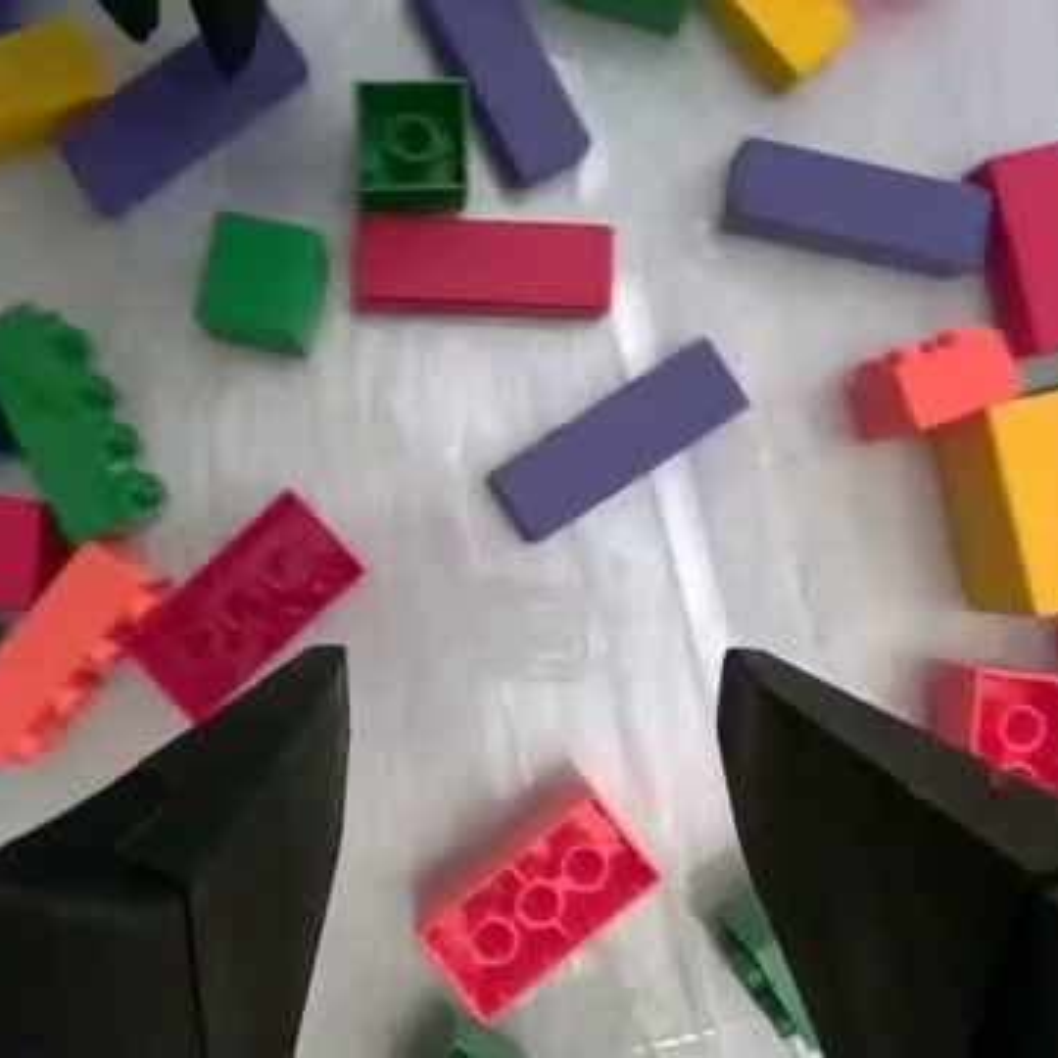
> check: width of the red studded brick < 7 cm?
yes
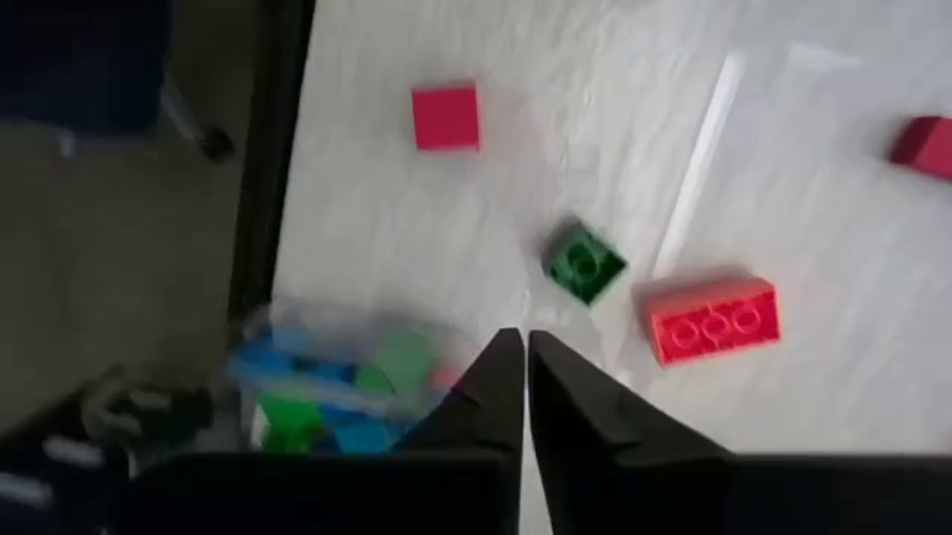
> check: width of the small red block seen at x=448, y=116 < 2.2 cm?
no
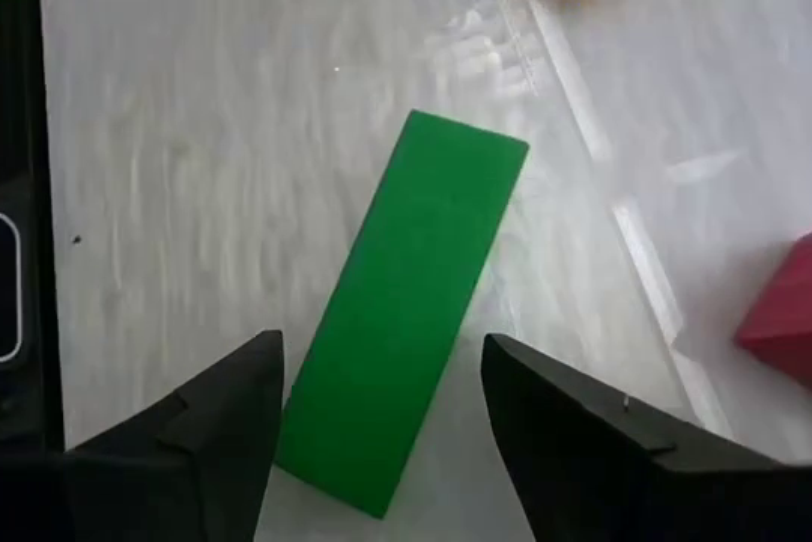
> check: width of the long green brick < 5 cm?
yes
